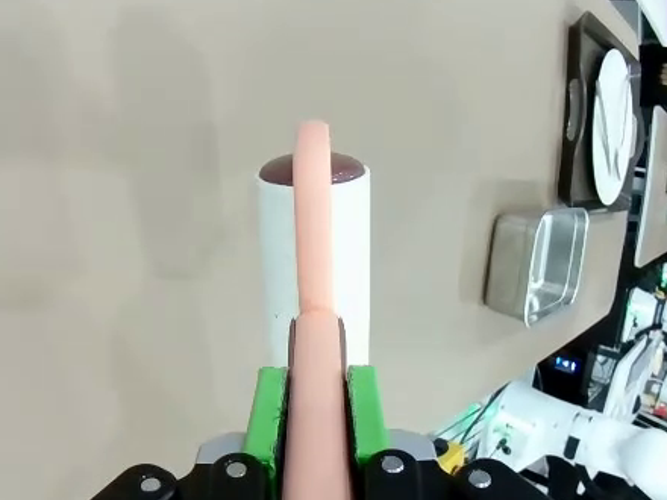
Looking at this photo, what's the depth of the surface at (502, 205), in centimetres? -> About 58.9 centimetres.
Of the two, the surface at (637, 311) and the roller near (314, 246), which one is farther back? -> Farther: the surface at (637, 311)
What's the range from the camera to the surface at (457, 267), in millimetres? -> Somewhere near 535 millimetres.
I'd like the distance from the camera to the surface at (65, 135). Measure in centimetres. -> 23.9 centimetres, roughly.
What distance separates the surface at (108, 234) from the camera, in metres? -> It's 0.267 metres away.
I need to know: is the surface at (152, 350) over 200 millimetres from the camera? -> yes
